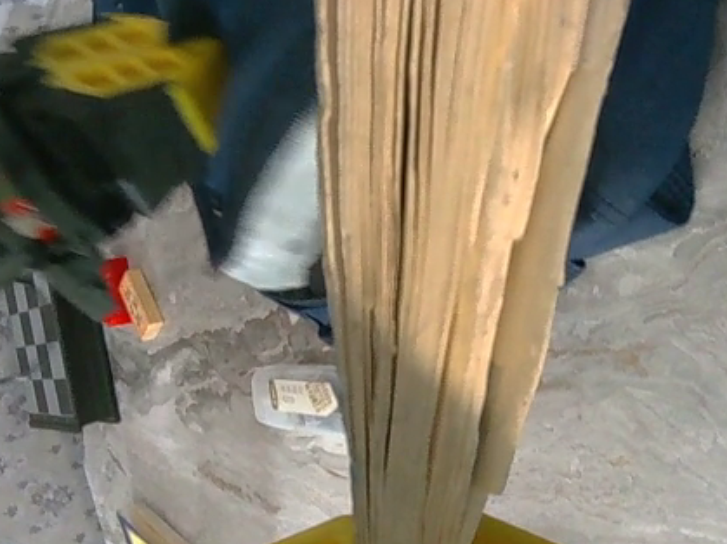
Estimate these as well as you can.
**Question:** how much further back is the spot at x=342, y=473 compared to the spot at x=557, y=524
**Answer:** That's about 12.4 cm.

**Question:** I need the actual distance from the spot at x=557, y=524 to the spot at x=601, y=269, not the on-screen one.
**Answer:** Roughly 13.0 cm in a straight line.

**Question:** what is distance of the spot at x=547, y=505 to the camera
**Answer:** About 32.8 cm.

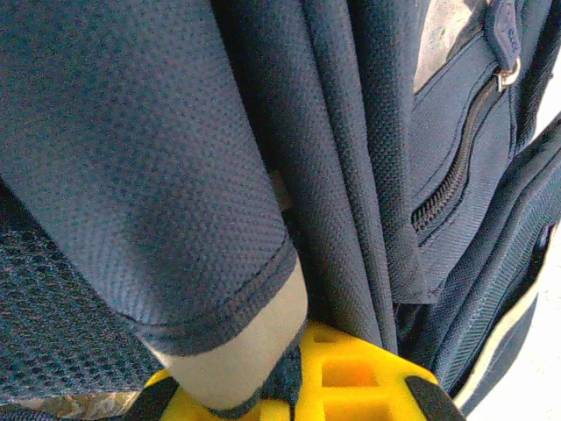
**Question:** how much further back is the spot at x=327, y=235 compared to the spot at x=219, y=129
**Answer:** That's about 2.5 cm.

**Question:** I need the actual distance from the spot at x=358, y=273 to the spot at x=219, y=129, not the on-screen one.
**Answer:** Roughly 4.9 cm in a straight line.

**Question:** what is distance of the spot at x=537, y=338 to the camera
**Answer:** About 54.9 cm.

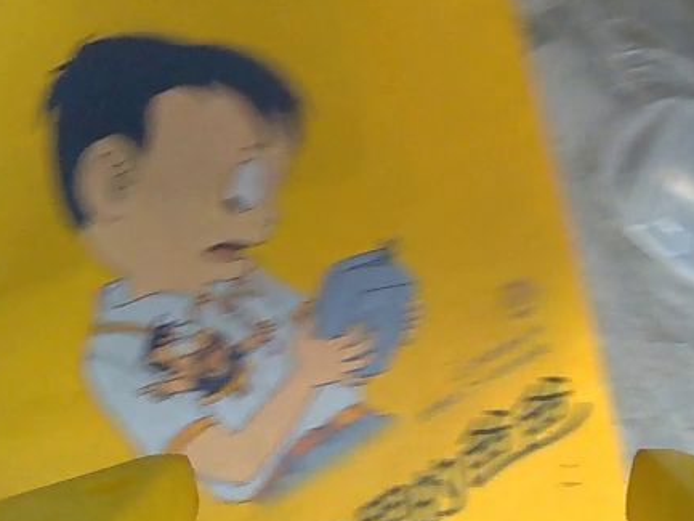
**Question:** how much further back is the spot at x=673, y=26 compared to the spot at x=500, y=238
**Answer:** That's about 2.3 cm.

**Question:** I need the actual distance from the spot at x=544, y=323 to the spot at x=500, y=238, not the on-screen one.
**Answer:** Roughly 2.5 cm in a straight line.

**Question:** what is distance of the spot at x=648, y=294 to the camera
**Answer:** About 18.0 cm.

